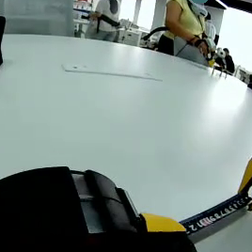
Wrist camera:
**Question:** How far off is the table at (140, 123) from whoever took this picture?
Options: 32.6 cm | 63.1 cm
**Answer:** 32.6 cm

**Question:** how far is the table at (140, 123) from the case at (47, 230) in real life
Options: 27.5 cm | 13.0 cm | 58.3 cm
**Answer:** 27.5 cm

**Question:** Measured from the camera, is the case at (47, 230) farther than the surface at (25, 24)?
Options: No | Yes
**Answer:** No

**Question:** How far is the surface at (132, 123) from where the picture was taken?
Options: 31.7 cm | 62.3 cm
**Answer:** 31.7 cm

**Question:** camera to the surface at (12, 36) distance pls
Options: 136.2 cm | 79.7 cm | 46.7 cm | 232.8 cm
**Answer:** 79.7 cm

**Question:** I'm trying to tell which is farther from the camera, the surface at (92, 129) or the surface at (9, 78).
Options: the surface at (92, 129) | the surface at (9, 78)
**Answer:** the surface at (9, 78)

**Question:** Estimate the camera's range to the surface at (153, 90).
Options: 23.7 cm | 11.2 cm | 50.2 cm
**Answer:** 50.2 cm

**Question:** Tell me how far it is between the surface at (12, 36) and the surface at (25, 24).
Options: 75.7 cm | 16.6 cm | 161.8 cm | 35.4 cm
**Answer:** 16.6 cm

